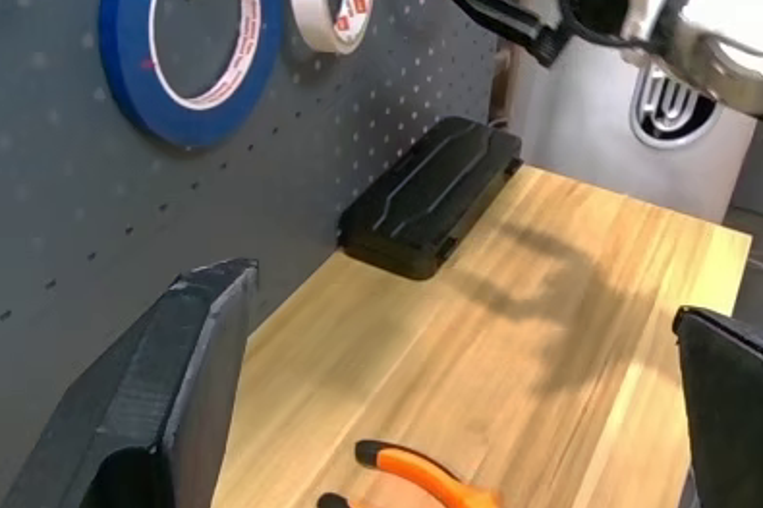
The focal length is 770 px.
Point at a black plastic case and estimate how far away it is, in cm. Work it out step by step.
Position in the image: (420, 209)
Edges: (395, 165), (470, 225)
Apparent span = √((470 - 395)² + (225 - 165)²) = 96 px
Physical span ≈ 7.8 cm
Distance = focal length · physical span / apparent span = 770 · 7.8 / 96 = 62.6 cm
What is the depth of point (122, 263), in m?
0.358
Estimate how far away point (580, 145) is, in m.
1.044
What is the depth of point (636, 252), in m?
0.581
